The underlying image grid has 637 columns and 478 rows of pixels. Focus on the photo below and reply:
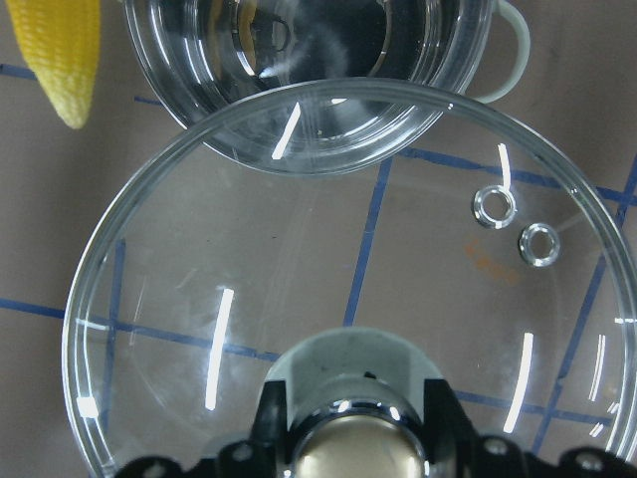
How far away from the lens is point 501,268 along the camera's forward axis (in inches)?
18.34

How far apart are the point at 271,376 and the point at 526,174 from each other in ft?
1.216

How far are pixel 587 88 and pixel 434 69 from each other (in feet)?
0.658

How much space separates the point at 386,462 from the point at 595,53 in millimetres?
441

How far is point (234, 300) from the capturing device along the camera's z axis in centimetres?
42.9

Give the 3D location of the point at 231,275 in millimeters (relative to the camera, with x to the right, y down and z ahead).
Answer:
(-82, 33, 426)

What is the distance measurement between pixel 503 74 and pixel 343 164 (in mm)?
205

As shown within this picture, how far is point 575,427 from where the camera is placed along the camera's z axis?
0.498 metres

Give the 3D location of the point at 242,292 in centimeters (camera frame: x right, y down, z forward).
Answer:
(-7.3, 5.0, 43.1)

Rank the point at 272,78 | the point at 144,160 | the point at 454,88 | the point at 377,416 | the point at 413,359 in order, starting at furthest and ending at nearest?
the point at 144,160
the point at 272,78
the point at 454,88
the point at 413,359
the point at 377,416

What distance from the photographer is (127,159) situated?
0.456 meters

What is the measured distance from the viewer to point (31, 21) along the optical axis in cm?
29.0

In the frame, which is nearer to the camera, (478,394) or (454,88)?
(454,88)

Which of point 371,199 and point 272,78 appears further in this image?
point 371,199

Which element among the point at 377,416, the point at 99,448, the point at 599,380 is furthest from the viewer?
the point at 599,380

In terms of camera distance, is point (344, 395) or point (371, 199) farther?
point (371, 199)

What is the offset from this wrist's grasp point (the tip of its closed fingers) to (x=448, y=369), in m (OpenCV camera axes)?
(0.123, 0.081, 0.329)

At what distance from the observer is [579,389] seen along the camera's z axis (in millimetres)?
489

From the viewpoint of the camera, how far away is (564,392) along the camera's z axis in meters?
0.490

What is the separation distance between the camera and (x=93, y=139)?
452 mm

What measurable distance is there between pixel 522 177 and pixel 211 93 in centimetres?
29.5

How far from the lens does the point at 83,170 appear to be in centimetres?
45.8

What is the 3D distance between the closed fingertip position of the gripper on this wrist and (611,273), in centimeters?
12.2

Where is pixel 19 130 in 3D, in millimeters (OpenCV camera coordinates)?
(-296, -106, 452)

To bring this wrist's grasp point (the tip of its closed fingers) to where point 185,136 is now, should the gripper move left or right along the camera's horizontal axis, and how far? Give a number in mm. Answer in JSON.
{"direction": "left", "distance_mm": 65}

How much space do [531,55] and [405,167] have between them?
152 mm

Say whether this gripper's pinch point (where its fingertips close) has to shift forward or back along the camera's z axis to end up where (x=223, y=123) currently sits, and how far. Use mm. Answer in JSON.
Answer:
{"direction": "forward", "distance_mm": 22}
